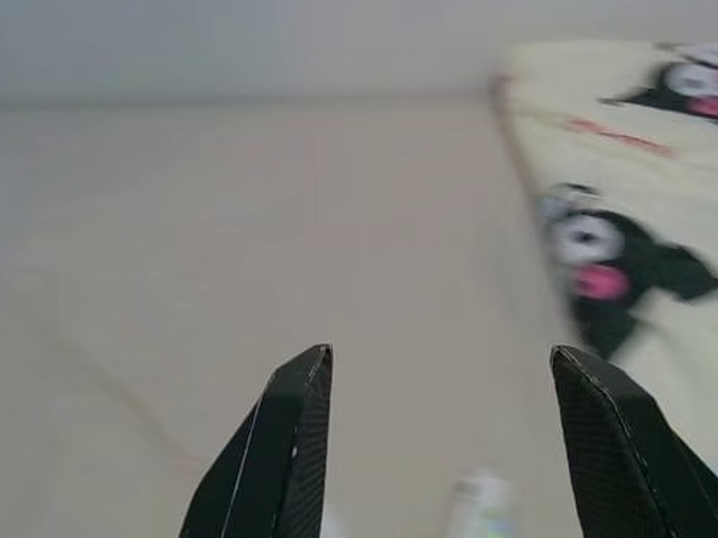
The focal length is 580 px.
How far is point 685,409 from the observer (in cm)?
43.7

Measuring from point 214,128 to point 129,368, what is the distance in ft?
1.607

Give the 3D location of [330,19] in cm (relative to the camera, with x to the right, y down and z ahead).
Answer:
(-4.3, -38.8, 91.1)

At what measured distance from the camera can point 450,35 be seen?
0.919 meters

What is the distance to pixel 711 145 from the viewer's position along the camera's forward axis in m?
0.730

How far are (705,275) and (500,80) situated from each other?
506 mm

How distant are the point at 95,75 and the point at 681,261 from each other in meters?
0.922

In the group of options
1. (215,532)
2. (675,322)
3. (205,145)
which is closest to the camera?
(215,532)

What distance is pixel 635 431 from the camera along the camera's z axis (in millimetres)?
76

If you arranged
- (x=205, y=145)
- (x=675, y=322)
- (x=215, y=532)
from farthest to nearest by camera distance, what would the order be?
(x=205, y=145) → (x=675, y=322) → (x=215, y=532)

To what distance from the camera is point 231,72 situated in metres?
0.972

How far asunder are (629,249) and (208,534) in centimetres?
57.8

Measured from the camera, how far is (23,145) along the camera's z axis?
36.60 inches

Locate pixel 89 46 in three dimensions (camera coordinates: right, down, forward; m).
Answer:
(-0.428, -0.355, 0.958)

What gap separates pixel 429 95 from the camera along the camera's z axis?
0.973 metres

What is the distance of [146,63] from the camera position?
3.183 feet

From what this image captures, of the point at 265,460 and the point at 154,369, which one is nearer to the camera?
the point at 265,460

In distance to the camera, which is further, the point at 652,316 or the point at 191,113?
the point at 191,113

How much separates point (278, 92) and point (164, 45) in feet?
0.623

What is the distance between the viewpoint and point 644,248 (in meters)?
0.564

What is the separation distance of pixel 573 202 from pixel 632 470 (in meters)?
0.610

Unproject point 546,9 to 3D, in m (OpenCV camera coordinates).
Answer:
(0.292, -0.404, 0.889)

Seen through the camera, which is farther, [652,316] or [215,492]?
[652,316]
